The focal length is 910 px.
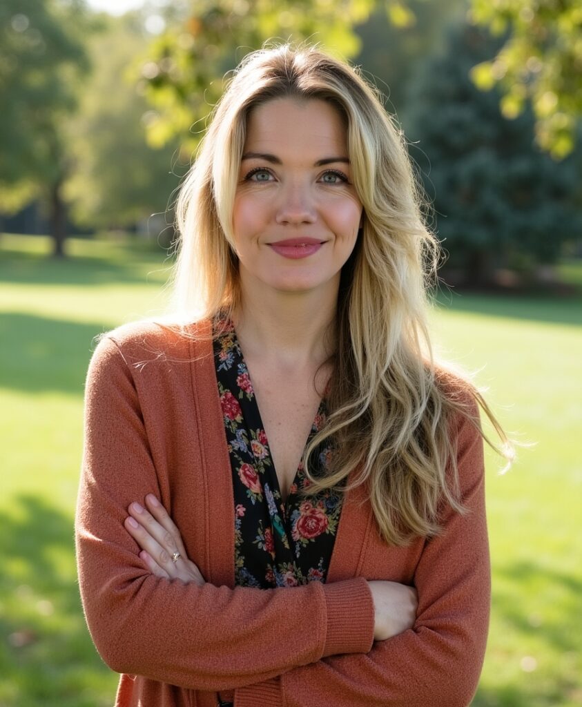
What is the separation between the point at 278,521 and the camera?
241 cm

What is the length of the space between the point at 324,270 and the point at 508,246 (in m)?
32.1

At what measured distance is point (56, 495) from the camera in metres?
7.71

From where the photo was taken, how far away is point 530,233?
1287 inches

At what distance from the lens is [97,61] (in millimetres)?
49594

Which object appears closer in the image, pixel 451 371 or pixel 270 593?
pixel 270 593

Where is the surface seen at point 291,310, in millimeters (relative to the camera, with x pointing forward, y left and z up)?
(2633, 0, 124)

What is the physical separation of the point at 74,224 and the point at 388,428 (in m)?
72.7

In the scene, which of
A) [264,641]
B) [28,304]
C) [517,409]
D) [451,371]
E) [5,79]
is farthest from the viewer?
[5,79]

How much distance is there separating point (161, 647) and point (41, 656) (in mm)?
2859

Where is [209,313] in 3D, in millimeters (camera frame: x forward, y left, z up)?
(2691, 240, 119)

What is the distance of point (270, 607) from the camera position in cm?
226

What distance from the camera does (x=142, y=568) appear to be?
2352 millimetres

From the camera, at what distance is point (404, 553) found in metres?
2.50

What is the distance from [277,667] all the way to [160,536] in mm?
444

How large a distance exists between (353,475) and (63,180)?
53687 mm

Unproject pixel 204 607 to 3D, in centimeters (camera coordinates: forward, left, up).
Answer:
(226, 22, -63)

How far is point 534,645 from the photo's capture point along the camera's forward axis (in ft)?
16.9

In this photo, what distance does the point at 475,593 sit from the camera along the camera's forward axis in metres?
2.43

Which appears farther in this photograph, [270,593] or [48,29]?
[48,29]

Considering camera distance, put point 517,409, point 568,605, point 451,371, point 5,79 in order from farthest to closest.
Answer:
1. point 5,79
2. point 517,409
3. point 568,605
4. point 451,371

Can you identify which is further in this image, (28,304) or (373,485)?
(28,304)

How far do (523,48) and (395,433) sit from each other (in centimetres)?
516
